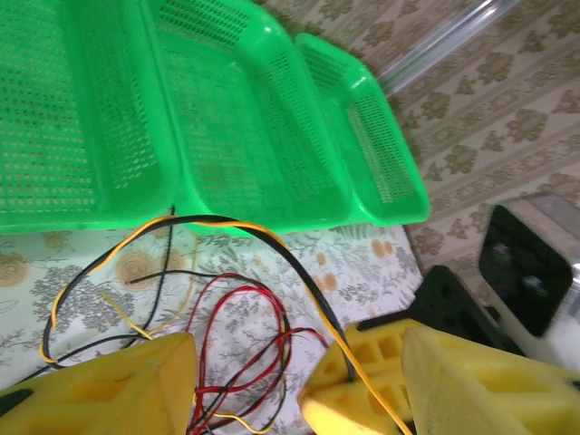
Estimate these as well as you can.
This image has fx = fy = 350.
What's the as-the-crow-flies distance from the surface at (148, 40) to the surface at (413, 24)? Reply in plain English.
Estimated: 23.1 inches.
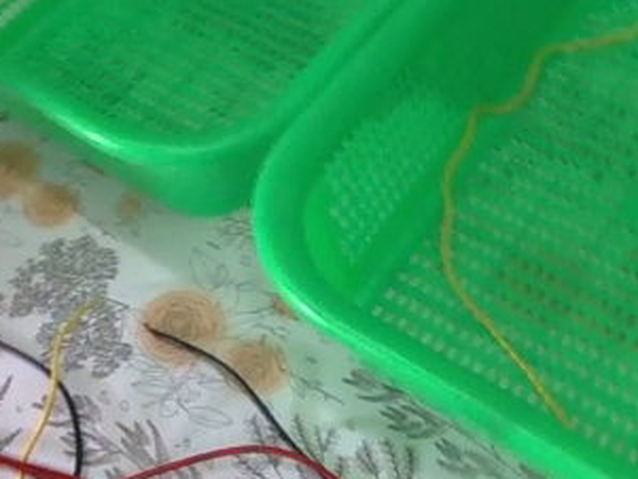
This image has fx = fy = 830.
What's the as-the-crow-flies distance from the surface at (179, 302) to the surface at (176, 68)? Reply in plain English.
Estimated: 6.2 inches.
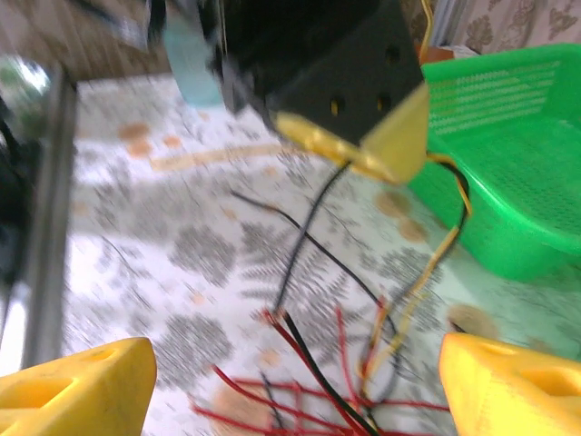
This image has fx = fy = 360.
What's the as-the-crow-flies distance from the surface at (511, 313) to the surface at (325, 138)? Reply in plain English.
Estimated: 10.6 inches.
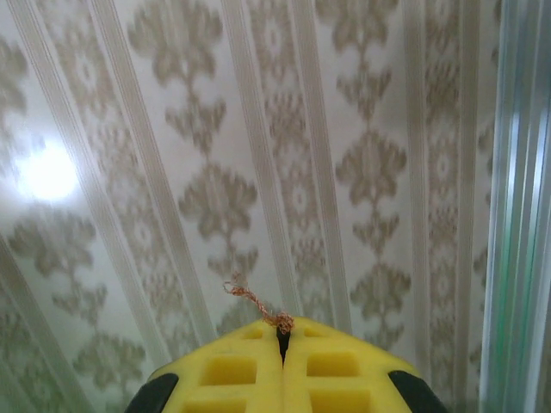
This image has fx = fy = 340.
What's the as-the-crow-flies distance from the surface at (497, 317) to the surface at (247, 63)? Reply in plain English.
Estimated: 15.0 inches.
